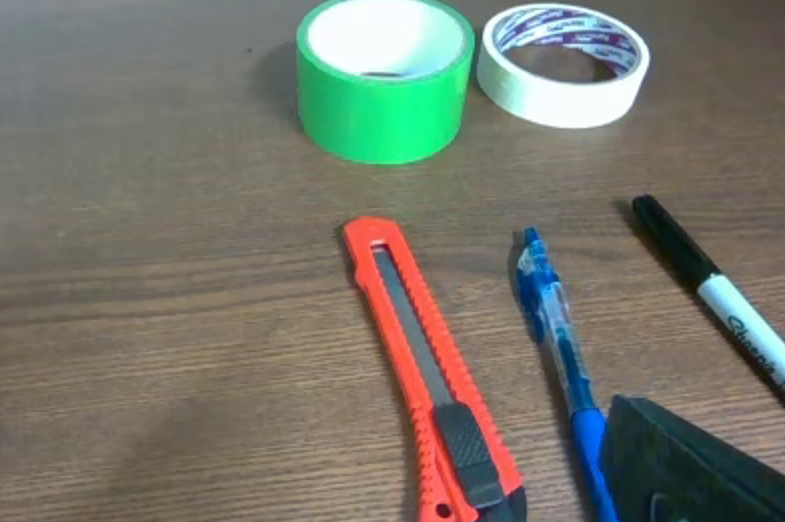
How far forward must the end effector still travel before its fingertips draw even with the green tape roll in cm? No need to be exact. Around 31 cm
How far forward must the end effector still travel before its fingertips draw even with the blue pen in cm? No need to be exact. Around 15 cm
How far forward must the end effector still travel before its fingertips draw even with the red box cutter in cm? No need to be exact. Around 8 cm
Align with the blue pen: left or right? Right
Aligning with the red box cutter. Lateral correction? Vertical correction in cm? No need to be exact. 5 cm to the right; 10 cm down
Camera view: the green tape roll left or right of the gripper? Right
